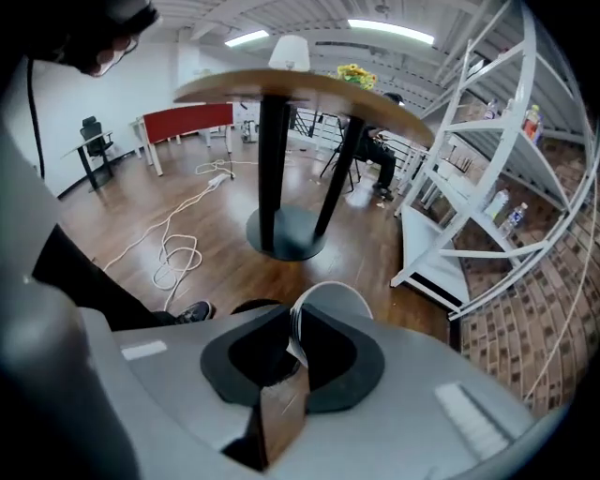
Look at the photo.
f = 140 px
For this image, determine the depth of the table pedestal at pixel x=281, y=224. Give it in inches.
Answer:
36.6 inches
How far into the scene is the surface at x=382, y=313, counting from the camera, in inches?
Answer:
24.1 inches
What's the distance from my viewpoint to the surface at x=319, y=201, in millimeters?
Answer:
1224 millimeters
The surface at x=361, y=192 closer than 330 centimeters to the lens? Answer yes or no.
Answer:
Yes
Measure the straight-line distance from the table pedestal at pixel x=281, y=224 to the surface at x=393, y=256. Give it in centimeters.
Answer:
83.5 centimeters
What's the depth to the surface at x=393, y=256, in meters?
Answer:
0.919 meters
